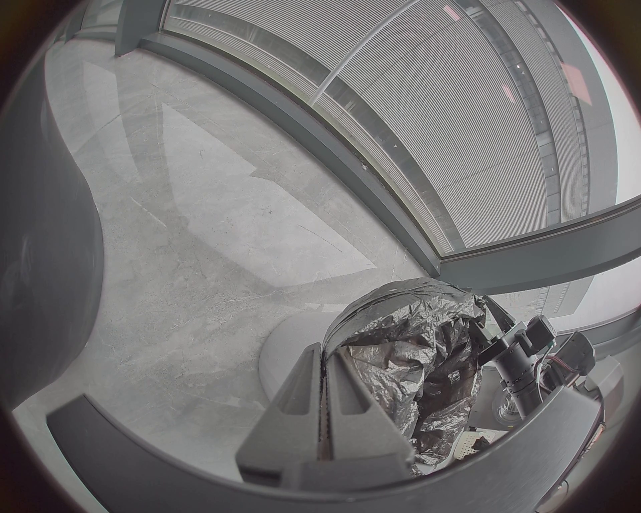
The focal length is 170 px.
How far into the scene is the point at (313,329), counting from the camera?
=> I'd estimate 30.5 cm.
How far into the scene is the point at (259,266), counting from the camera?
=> I'd estimate 27.9 cm.
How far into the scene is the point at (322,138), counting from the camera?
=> I'd estimate 36.5 cm.
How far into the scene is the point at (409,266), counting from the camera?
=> I'd estimate 55.1 cm.
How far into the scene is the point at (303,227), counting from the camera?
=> I'd estimate 34.1 cm.
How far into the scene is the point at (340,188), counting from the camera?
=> I'd estimate 42.4 cm.
